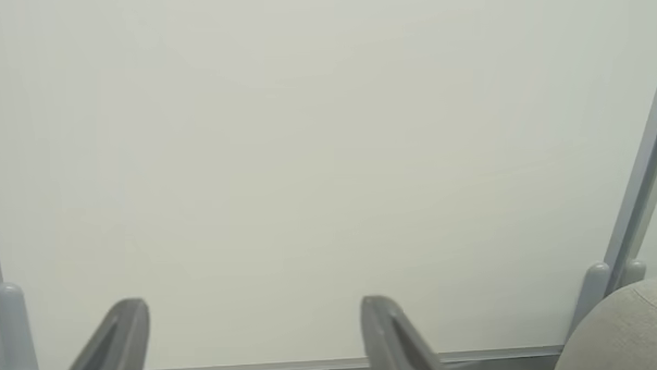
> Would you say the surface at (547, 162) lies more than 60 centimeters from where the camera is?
yes
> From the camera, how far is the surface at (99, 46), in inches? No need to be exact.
23 inches
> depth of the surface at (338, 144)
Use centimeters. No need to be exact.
71 centimeters
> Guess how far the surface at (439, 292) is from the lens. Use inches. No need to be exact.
33 inches
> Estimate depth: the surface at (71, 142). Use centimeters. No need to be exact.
61 centimeters
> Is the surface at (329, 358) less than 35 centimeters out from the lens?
no
